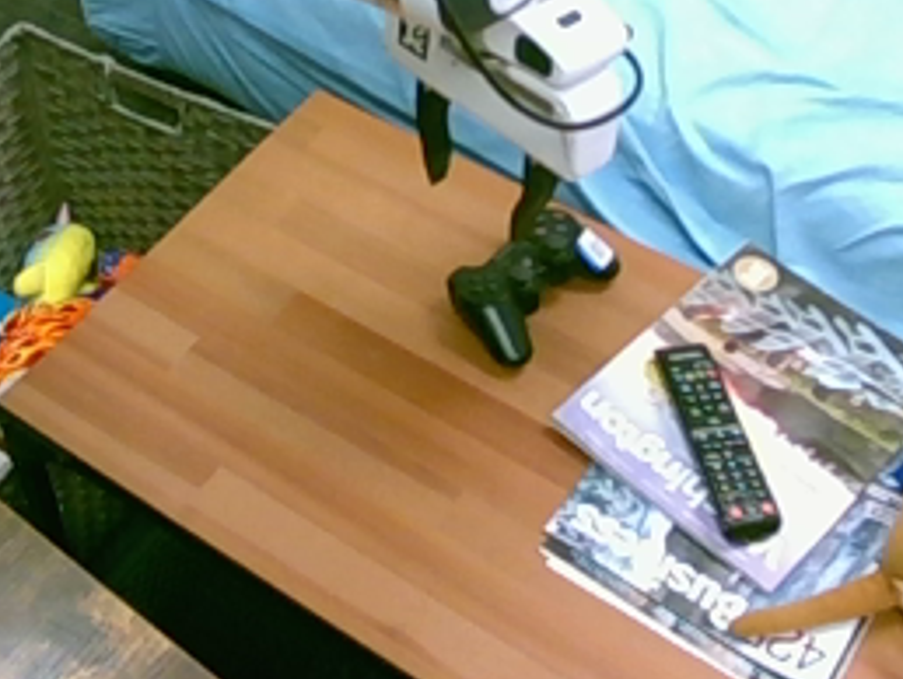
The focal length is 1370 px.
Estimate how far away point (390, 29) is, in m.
1.02
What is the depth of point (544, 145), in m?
0.93
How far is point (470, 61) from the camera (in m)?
0.96
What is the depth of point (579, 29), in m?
0.88
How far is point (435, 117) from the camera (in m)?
1.03
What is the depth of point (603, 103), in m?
0.89
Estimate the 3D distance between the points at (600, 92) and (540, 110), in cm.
4.5
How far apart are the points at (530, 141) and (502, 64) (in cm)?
5.7
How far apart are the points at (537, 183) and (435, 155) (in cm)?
10.9
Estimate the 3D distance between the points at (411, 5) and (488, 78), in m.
0.17
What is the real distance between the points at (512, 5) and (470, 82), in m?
0.16
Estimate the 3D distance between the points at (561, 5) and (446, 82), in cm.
12.5
